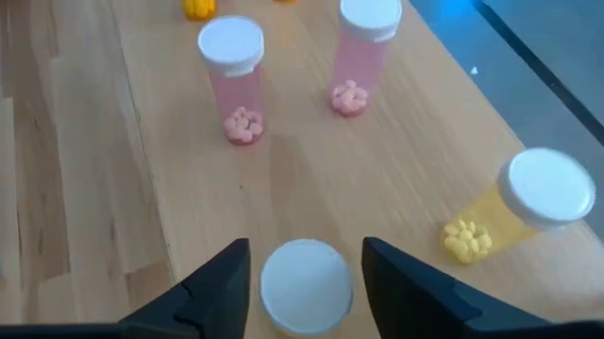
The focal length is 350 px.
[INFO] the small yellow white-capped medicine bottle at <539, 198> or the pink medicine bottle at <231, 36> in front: small yellow white-capped medicine bottle
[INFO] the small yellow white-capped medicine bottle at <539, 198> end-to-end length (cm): 6.3
